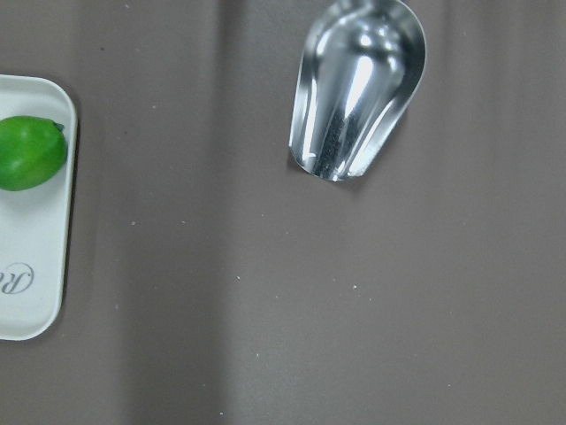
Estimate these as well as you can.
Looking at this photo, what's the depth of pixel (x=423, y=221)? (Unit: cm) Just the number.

36.2

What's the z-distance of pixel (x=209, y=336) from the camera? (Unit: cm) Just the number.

35.7

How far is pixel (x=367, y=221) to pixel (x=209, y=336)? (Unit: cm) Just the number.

17.1

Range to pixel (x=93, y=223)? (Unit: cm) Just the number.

35.5

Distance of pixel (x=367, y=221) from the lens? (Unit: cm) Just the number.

36.1

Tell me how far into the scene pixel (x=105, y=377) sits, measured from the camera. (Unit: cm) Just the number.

35.5

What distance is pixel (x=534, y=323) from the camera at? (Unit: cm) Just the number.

36.4

